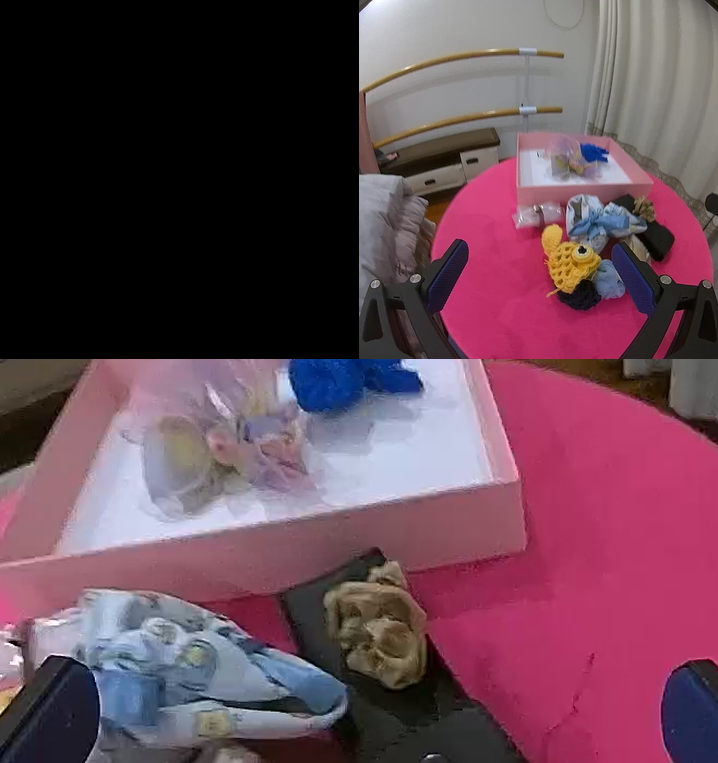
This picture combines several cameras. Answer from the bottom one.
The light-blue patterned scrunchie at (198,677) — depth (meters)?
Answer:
About 0.234 m.
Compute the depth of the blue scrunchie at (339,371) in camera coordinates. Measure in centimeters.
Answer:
About 41.2 cm.
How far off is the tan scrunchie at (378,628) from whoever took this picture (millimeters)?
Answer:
About 244 mm.
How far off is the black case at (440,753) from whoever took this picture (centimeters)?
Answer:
About 22.0 cm.
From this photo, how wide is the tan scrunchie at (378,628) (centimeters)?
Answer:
About 3.6 cm.
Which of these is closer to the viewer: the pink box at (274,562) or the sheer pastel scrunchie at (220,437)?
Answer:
The pink box.
